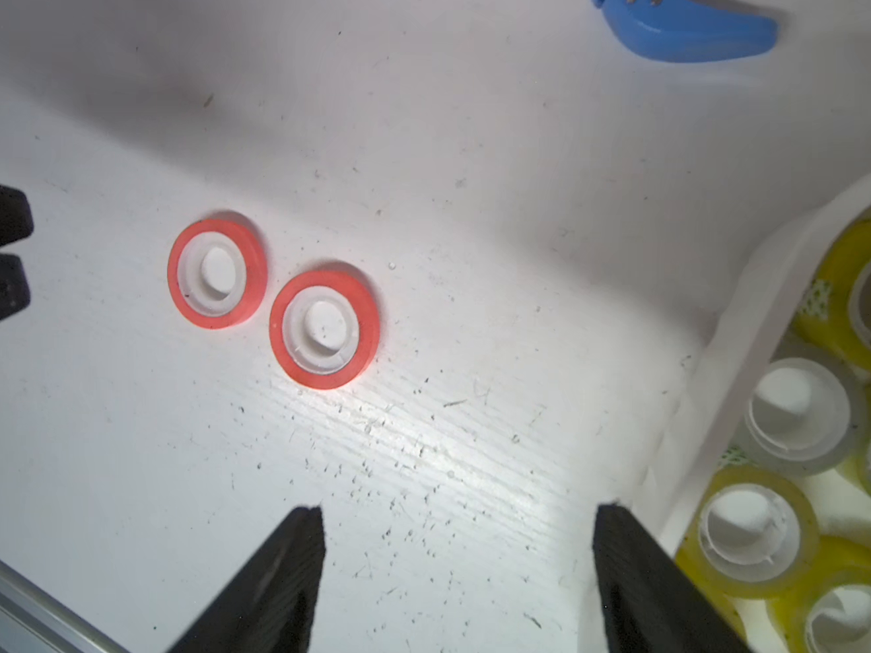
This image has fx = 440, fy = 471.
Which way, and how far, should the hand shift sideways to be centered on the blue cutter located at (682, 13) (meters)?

right: 0.083

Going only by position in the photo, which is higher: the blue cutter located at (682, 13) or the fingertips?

the blue cutter located at (682, 13)

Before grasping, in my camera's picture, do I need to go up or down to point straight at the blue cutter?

up

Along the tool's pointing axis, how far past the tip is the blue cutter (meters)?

0.125

